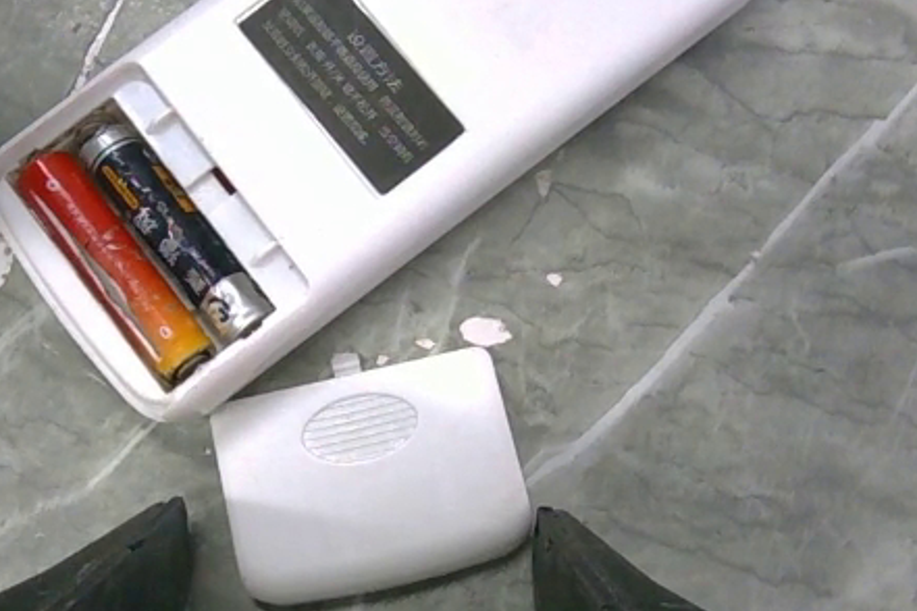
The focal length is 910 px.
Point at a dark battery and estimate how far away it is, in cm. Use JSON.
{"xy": [159, 210], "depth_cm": 14.5}
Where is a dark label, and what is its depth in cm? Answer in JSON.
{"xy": [348, 75], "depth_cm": 14.3}
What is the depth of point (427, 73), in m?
0.14
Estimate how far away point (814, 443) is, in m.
0.15
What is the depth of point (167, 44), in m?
0.14
